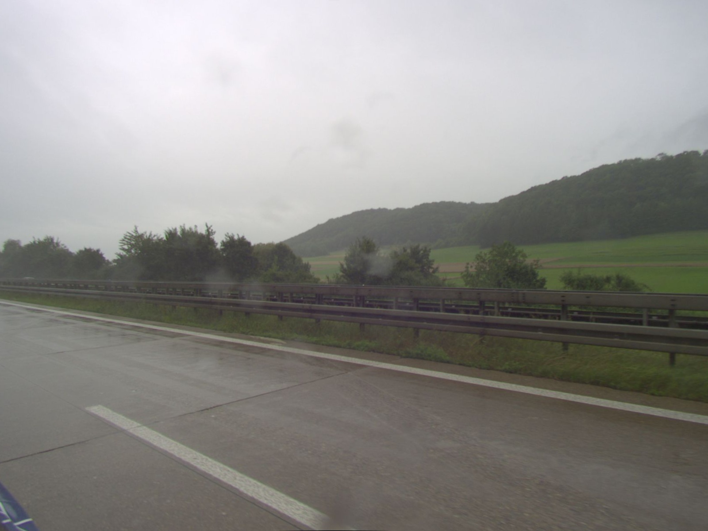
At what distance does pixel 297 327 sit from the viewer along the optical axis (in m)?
10.5

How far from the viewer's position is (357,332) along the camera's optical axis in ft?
30.1

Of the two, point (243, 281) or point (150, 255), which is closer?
point (243, 281)

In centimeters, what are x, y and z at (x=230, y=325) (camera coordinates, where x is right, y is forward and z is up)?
(-323, 1140, -153)

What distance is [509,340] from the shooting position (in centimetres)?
703

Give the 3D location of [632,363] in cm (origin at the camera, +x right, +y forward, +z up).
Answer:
(381, 622, -131)

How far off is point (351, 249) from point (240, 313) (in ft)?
100

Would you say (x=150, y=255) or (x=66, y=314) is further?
(x=150, y=255)

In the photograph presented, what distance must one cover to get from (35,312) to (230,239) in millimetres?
35721

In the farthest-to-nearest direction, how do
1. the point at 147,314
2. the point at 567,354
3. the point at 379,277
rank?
the point at 379,277, the point at 147,314, the point at 567,354

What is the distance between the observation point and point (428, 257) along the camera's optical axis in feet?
231

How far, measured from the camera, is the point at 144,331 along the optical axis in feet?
39.5

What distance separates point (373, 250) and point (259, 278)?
16.6m

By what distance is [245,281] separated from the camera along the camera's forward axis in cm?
5170

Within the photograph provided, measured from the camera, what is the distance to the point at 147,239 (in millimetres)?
65906

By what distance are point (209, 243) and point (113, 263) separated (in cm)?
2833

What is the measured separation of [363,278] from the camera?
131 ft

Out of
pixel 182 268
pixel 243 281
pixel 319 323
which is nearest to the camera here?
pixel 319 323

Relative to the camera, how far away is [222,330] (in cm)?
1127

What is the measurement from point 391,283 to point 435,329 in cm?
2982

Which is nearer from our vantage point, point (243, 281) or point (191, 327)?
point (191, 327)

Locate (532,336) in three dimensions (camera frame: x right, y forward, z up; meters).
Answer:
(2.73, 6.87, -1.05)

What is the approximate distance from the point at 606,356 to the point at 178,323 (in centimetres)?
1085
